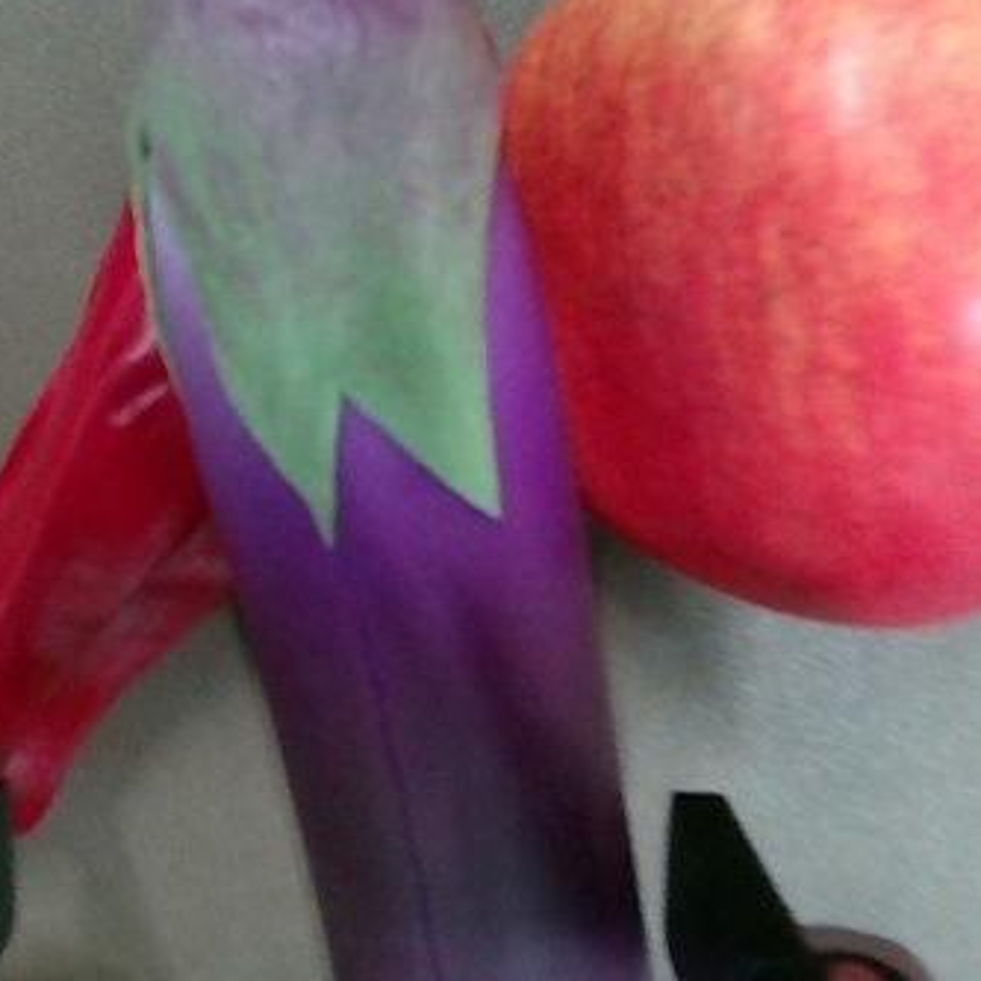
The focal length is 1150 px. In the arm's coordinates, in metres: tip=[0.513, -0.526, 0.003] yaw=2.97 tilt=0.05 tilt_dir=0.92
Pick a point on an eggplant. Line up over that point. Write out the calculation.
Eggplant: at (405, 684)
Where the gripper would land: (344, 839)
Offset right in the picture ≈ 0.012 m
Offset up in the picture ≈ 0.048 m
Picture right, in the arm's axes = (cos(yaw), sin(yaw)) = (cos(2.97), sin(2.97)) = (-0.985, 0.171)
Picture up, in the arm's axes = (-sin(yaw), cos(yaw)) = (-0.171, -0.985)
Move = offset right × picture right + offset up × picture up = 0.012 × (-0.985, 0.171) + 0.048 × (-0.171, -0.985) = (-0.020, -0.045) m
Target = tip + move = (0.513, -0.526) + (-0.020, -0.045) = (0.493, -0.571) m
Length of the move = √((-0.020)² + (-0.045)²) = 0.049 m
Lined up before moving (within 0.02 m)? 0.049 ≥ 0.02, so no
